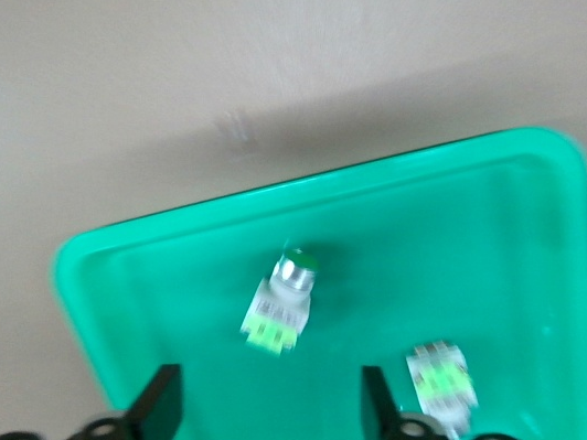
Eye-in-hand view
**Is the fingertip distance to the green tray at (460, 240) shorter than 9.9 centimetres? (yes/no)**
no

